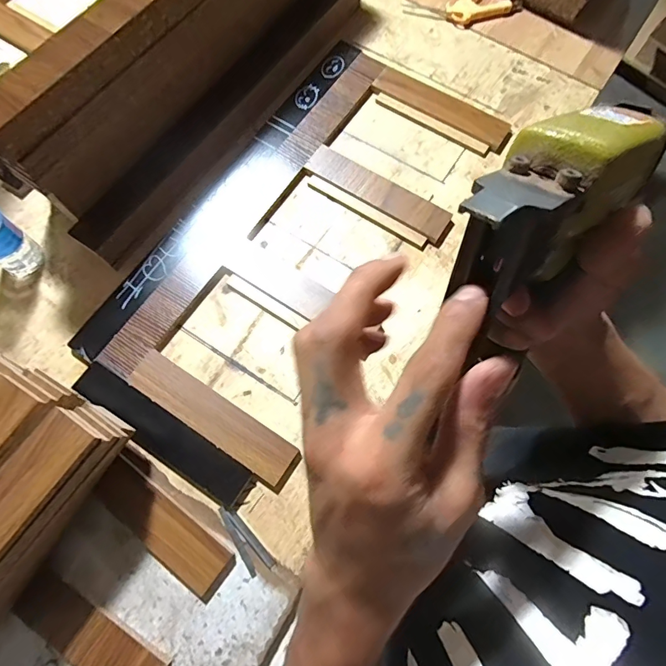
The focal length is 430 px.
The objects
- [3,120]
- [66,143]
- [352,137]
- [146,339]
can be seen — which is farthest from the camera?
[352,137]

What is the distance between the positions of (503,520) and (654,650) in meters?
0.105

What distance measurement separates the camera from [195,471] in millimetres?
600

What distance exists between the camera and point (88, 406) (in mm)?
538

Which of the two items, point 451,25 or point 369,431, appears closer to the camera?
point 369,431

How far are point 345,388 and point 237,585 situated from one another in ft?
1.694

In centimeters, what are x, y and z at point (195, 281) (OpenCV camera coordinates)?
(-22.3, -8.3, 69.1)

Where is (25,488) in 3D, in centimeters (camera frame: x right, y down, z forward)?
(-32.8, 16.6, 45.4)

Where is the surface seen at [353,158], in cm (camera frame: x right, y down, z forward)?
(3.9, -32.8, 80.0)

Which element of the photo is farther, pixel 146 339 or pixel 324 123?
pixel 324 123

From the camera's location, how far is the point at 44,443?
470mm

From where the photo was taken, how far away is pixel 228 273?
700mm

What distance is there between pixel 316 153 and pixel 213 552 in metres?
0.661

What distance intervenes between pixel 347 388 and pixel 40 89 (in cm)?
58.6

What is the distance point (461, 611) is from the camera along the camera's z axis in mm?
244

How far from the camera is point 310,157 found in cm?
76.8

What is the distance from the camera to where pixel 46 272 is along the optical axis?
710 mm

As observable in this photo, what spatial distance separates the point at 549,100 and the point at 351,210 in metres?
0.482

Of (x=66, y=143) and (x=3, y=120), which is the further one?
(x=66, y=143)

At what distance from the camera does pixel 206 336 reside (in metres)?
0.677

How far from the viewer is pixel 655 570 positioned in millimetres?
181

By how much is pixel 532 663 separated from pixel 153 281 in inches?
26.17

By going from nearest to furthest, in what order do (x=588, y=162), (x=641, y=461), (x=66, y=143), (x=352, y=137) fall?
(x=588, y=162) → (x=641, y=461) → (x=66, y=143) → (x=352, y=137)
